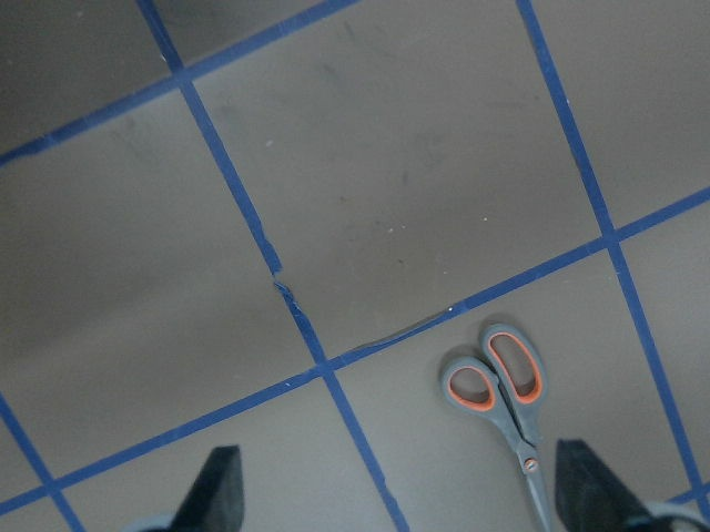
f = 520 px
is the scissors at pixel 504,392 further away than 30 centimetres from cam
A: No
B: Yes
B
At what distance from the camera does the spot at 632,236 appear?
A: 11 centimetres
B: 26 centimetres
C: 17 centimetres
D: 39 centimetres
D
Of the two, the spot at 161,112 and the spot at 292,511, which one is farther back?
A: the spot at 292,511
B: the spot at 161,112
A
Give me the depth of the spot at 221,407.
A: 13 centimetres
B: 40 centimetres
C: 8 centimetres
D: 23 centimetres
B
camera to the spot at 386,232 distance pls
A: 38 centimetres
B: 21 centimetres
A
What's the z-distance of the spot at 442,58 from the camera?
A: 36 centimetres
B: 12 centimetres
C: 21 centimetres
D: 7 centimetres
A
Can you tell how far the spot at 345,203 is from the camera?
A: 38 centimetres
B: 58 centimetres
A
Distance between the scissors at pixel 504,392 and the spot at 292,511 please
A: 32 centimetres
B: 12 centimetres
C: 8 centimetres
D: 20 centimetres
D
